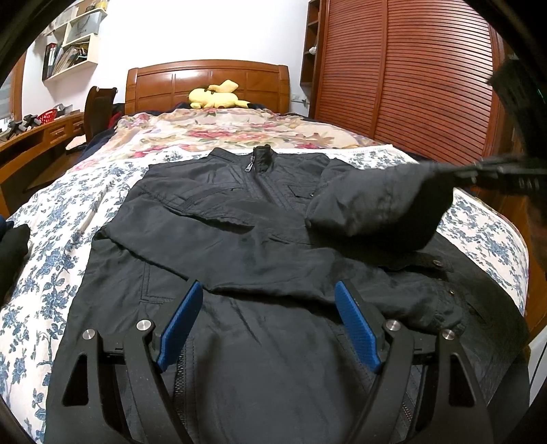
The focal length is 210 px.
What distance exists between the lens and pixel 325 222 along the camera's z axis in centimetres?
22.6

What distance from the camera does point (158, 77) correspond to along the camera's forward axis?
1156 mm

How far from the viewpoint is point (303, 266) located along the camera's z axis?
0.693 feet

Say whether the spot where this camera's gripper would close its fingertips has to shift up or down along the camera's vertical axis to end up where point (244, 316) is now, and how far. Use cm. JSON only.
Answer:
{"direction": "down", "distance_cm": 3.5}

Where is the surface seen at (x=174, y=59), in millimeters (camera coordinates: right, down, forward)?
(-743, -1373, 1152)

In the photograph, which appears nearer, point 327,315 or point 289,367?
point 289,367

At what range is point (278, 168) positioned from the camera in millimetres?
462

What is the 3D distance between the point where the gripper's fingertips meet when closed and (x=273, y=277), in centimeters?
7.2

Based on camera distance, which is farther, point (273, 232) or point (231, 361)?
point (273, 232)

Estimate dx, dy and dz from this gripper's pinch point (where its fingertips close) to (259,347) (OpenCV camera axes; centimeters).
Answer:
(-0.5, 5.1, 0.9)

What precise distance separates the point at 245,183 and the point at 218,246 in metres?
0.195

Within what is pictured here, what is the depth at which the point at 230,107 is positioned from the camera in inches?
52.42

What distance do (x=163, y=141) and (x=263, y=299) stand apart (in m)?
0.764

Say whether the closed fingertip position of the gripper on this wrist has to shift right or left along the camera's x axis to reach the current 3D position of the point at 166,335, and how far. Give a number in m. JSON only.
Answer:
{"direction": "left", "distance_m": 0.037}

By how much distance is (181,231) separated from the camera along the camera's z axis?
23.8cm

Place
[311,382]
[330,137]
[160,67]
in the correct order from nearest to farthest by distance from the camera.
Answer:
[311,382] < [330,137] < [160,67]

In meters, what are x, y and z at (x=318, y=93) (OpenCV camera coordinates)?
(0.394, -1.066, 1.352)

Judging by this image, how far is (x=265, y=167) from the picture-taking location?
18.05 inches

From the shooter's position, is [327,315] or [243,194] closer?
[327,315]

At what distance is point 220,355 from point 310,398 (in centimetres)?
7.0

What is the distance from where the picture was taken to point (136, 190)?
0.298 meters

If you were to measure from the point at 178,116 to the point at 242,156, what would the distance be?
3.187ft

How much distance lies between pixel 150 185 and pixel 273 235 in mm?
227

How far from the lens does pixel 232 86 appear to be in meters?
1.320

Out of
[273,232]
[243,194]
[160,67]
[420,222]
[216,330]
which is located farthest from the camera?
[160,67]

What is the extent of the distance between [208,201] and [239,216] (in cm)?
6.0

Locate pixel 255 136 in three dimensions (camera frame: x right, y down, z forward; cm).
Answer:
(-5.0, -39.1, 81.6)
